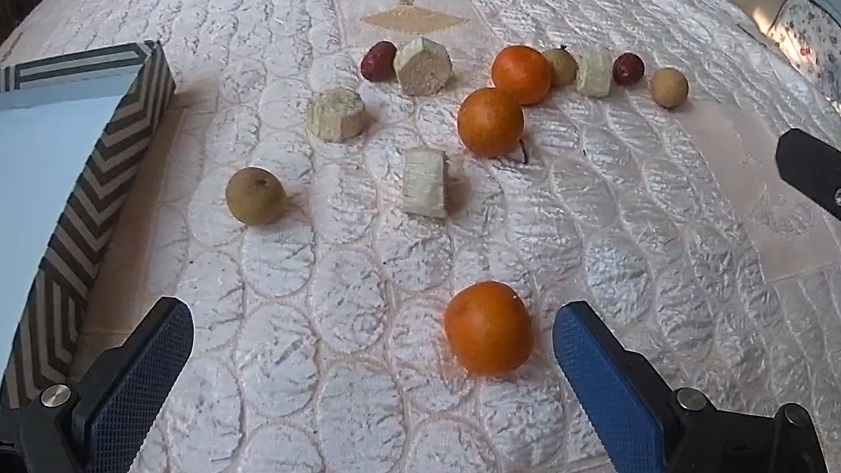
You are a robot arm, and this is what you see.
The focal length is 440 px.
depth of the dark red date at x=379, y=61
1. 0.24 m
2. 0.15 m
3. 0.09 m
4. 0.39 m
1
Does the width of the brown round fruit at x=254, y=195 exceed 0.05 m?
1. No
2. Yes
1
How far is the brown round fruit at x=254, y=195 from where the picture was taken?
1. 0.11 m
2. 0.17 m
2
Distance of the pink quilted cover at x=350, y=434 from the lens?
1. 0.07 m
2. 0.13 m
2
